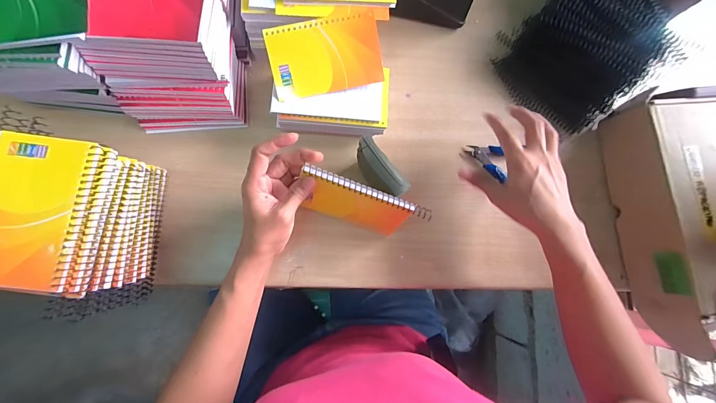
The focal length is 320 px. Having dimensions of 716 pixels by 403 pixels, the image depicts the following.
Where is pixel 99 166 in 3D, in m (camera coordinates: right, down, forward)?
(-0.237, -0.032, 0.295)

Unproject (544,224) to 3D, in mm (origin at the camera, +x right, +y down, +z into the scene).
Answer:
(194, 24, 336)

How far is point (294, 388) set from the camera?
263 millimetres

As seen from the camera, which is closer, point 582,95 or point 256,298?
point 256,298

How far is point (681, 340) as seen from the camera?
402 mm

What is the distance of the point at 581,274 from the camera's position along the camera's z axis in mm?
324

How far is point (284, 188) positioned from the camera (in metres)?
0.37

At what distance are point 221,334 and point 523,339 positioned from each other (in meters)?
1.04

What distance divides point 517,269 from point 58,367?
1699mm

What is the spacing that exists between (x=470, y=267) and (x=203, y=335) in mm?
324

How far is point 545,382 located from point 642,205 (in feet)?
2.50

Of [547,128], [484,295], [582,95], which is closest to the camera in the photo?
[547,128]

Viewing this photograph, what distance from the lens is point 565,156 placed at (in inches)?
19.13

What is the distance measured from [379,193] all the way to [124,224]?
26.5 centimetres

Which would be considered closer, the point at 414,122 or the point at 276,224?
the point at 276,224

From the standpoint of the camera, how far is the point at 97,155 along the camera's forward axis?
11.51 inches

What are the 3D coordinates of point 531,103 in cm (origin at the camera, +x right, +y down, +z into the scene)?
(25.3, -14.3, 47.1)

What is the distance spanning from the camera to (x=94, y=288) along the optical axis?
0.30 m

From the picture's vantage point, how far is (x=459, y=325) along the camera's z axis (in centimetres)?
119.8

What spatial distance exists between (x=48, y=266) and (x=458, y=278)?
41.8cm

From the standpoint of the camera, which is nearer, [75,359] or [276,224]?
[276,224]

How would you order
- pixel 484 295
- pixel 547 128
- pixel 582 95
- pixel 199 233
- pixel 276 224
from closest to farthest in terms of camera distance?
1. pixel 276 224
2. pixel 547 128
3. pixel 199 233
4. pixel 582 95
5. pixel 484 295

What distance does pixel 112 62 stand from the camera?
0.34 metres
